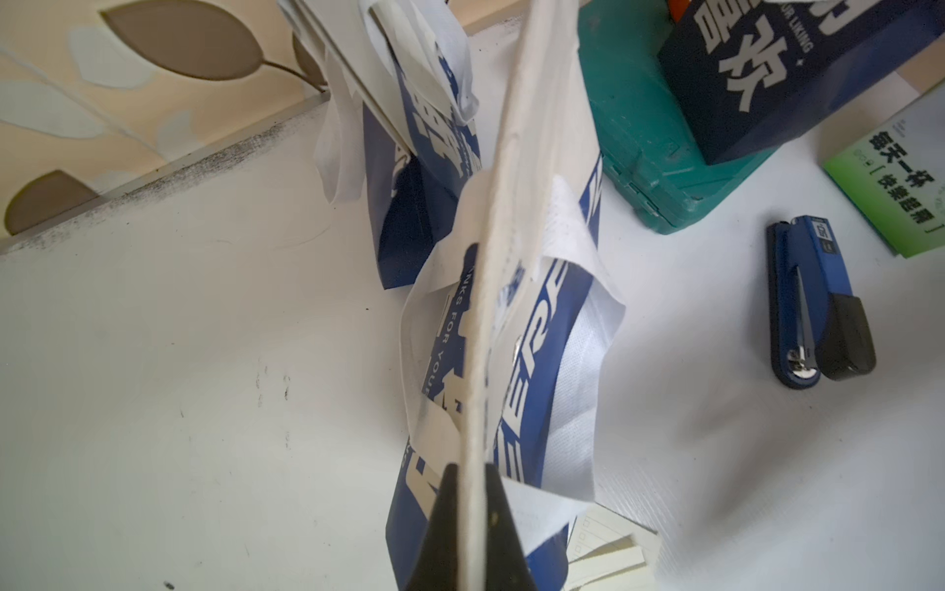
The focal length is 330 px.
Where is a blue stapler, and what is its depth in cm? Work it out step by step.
Pixel: (822, 341)
Edges: (790, 222), (828, 377)
Size in the image = sqrt((828 - 790)**2 + (377 - 222)**2) = 160 px
Real size ~ 14.5 cm
Depth = focal length * real size / size in the image = 330 * 14.5 / 160 = 29.9 cm
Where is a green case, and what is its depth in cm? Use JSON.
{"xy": [657, 169], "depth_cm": 30.6}
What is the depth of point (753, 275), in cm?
33.8
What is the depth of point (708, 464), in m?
0.294
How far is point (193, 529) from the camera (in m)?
0.281
